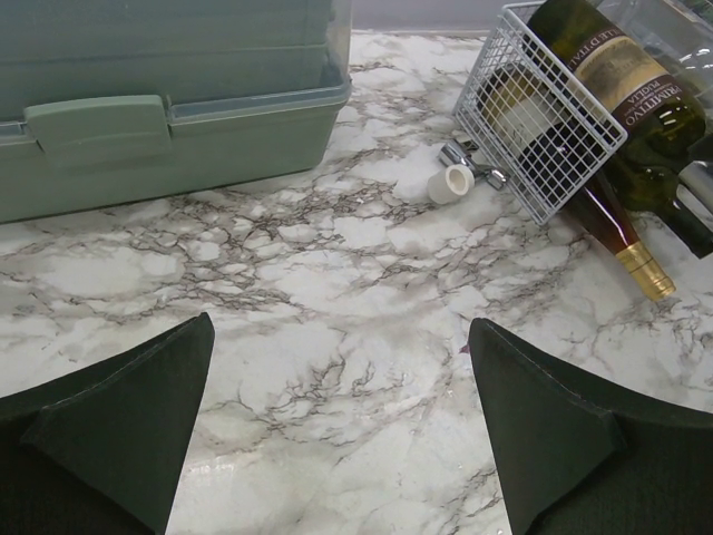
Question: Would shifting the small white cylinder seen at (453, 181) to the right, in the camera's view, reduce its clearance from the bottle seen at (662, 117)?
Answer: yes

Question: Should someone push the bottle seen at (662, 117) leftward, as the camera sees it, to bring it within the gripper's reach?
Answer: yes

